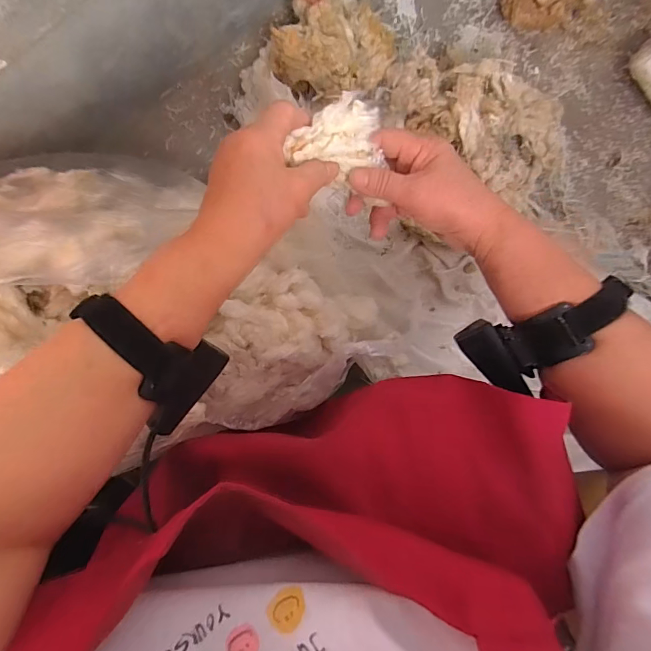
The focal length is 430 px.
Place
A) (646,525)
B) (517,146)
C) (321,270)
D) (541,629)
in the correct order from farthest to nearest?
1. (517,146)
2. (321,270)
3. (646,525)
4. (541,629)

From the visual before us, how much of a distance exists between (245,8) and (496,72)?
0.29 meters

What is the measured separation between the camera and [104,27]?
0.36 meters

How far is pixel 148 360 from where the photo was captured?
24.3 centimetres

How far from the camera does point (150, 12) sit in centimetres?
38.4

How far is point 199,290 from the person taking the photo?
249 millimetres

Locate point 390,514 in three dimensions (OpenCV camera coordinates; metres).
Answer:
(0.037, 0.105, 0.244)

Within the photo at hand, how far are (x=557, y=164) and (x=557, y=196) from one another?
3.9cm

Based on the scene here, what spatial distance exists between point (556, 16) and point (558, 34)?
5.3 centimetres

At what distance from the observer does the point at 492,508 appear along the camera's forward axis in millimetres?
220

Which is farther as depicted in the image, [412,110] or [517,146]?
[517,146]

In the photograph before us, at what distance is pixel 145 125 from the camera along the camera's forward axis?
527 mm

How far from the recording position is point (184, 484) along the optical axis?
0.42 meters

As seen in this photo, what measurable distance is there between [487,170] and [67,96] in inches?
18.00

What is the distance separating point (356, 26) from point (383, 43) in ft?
0.12

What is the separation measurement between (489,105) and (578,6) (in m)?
0.18

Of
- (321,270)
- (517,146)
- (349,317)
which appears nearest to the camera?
(349,317)

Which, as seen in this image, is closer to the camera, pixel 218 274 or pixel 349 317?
pixel 218 274

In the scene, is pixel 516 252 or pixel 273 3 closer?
pixel 516 252

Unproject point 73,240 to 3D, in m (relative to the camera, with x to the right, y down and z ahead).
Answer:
(-0.181, -0.062, 0.304)

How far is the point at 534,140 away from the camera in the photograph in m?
0.51

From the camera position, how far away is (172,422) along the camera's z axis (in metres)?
0.30

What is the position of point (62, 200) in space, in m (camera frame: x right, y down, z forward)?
(-0.236, -0.112, 0.377)
